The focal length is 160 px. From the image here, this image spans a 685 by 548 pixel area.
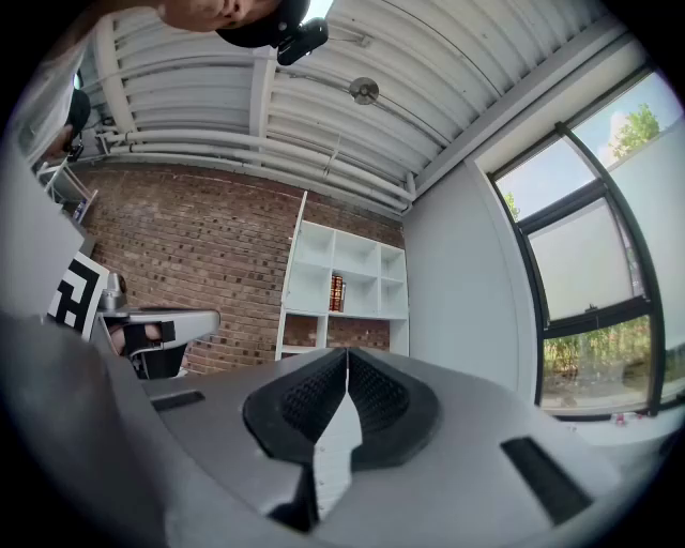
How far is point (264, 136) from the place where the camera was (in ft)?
4.215

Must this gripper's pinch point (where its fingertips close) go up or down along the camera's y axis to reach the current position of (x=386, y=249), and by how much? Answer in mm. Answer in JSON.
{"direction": "up", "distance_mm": 230}

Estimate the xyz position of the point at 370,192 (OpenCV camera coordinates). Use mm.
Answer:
(242, -793, 1550)

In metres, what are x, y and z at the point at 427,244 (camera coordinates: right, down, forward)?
(0.826, -0.258, 1.553)

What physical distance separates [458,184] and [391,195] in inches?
28.78

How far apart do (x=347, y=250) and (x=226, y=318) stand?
114.6cm

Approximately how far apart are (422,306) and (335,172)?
1556 millimetres

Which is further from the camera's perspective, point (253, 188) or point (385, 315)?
point (253, 188)

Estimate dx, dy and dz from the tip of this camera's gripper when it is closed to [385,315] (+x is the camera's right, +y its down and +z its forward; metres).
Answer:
(0.306, 0.299, 1.098)

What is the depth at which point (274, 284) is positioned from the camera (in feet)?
4.031

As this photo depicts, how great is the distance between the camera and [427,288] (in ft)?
4.760

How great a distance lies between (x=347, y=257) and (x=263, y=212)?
2.912ft

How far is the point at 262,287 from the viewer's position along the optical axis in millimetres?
1187

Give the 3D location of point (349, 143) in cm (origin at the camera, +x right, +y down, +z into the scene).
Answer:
(2.4, -129.3, 141.9)

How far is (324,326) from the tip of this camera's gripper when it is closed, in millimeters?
958

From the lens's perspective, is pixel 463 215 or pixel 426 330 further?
pixel 426 330

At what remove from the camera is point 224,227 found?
3.881ft

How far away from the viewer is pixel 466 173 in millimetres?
1176

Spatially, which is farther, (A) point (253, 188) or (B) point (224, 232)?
(A) point (253, 188)

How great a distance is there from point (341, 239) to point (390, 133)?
1.148 metres

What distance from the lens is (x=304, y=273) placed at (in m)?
1.169

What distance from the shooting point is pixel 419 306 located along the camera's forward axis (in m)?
1.498

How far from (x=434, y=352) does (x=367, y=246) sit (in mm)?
1103

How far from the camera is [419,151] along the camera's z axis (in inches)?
54.37

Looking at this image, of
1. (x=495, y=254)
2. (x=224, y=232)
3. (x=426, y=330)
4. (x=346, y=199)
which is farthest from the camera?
(x=346, y=199)

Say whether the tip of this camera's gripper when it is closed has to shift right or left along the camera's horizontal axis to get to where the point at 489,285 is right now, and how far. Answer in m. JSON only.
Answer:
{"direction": "right", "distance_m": 1.005}

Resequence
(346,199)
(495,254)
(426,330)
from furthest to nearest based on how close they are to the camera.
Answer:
(346,199) → (426,330) → (495,254)
